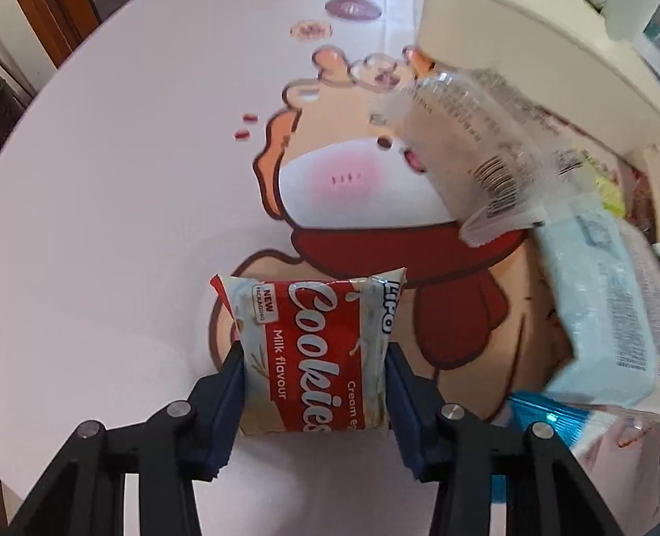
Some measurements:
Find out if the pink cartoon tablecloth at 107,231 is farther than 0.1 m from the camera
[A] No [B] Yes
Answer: [B]
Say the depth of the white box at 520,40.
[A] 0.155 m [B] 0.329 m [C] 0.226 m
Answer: [A]
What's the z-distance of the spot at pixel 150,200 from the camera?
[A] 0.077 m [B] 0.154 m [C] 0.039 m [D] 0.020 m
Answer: [B]
